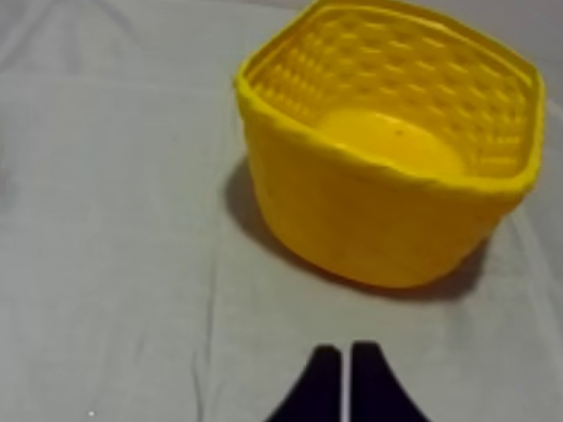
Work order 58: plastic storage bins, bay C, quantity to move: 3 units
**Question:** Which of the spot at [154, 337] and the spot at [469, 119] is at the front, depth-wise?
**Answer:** the spot at [154, 337]

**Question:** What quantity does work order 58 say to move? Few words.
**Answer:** 3 units

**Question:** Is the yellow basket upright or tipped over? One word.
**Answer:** Upright

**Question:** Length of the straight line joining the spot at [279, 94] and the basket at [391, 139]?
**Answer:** roughly 119 mm

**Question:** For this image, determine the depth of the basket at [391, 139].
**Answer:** roughly 457 mm

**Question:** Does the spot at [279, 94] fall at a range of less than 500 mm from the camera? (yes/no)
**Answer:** yes

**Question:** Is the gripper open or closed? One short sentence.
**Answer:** The gripper looks closed or nearly closed, with just a narrow gap between the dark fingertips.

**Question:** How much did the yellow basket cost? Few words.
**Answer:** Can't tell from the photo.

